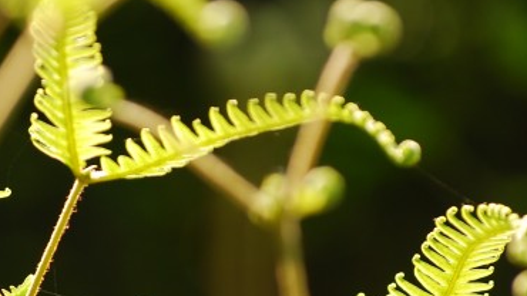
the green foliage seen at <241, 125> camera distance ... 35.5 centimetres.
